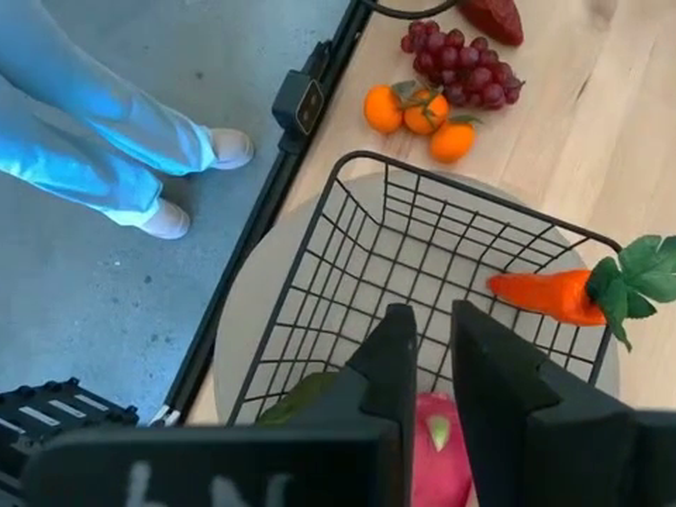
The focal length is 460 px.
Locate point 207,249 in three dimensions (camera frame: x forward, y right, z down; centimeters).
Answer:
(124.3, -34.3, -0.9)

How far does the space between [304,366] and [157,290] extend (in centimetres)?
91.7

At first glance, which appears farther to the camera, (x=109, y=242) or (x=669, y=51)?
(x=109, y=242)

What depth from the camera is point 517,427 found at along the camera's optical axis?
0.200 ft

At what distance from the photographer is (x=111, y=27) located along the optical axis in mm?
1385

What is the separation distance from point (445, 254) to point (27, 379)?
4.090 feet

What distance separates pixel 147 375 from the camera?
3.958 ft

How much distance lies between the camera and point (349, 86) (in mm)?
481

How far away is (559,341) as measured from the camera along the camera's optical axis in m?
0.41

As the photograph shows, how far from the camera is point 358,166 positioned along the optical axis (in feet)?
1.53

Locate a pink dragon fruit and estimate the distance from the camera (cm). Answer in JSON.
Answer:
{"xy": [435, 428], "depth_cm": 32.4}

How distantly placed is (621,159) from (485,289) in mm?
192

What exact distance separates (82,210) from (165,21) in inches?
23.57

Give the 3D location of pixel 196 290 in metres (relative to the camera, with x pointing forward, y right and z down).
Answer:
(1.228, -0.368, 0.098)

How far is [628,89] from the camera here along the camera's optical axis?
0.44 meters

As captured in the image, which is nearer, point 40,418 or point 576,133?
point 576,133

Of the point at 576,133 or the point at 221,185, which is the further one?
the point at 221,185

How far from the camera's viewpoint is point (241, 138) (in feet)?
4.13
